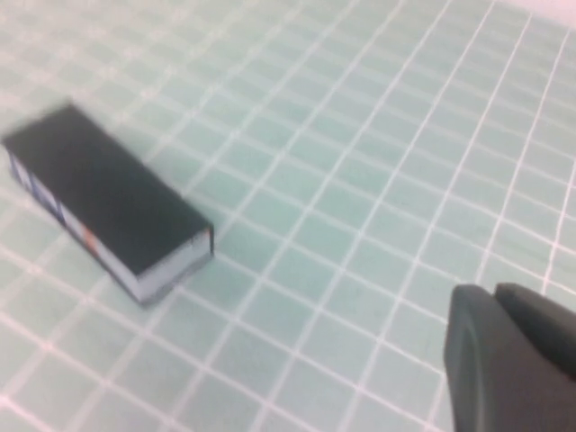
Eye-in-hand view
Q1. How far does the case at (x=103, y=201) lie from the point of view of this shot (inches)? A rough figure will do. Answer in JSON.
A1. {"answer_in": 16}

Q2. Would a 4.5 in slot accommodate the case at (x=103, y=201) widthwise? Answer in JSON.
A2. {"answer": true}

